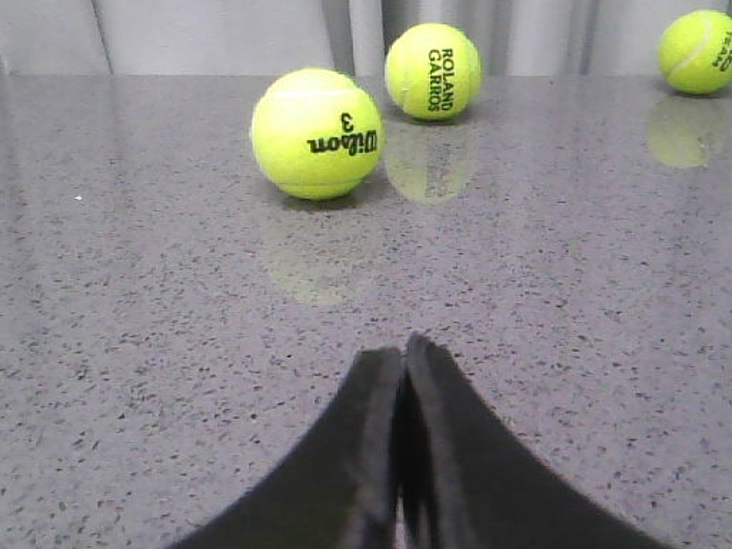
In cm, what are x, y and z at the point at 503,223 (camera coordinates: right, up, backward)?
(7.0, 2.6, -35.1)

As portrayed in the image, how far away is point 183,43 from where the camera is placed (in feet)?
2.022

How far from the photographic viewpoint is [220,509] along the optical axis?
0.197 meters

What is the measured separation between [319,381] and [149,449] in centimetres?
5.7

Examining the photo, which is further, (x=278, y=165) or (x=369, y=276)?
(x=278, y=165)

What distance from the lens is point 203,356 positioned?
10.20 inches

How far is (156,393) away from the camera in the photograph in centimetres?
24.2

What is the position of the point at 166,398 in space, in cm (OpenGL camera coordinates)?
(-6.6, -4.1, -24.0)

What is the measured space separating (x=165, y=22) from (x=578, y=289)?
18.39 inches

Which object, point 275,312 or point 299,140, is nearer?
point 275,312

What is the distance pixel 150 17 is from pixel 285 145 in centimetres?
34.0

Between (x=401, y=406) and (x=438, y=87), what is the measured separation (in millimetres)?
392

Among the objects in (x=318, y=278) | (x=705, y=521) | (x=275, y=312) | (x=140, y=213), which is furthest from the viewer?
(x=140, y=213)

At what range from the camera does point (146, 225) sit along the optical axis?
35.6 cm

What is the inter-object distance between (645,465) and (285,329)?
0.135 metres

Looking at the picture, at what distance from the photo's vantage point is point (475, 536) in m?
0.067

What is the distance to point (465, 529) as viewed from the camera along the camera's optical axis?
68 millimetres

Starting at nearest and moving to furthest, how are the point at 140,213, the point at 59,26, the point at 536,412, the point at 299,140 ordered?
the point at 536,412, the point at 299,140, the point at 140,213, the point at 59,26

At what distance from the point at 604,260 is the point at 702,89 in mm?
315

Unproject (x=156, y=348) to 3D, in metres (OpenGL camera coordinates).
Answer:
(-0.077, -0.027, -0.265)

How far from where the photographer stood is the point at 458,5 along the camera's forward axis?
23.97 inches

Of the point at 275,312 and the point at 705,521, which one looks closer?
the point at 705,521

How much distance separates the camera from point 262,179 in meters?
0.409
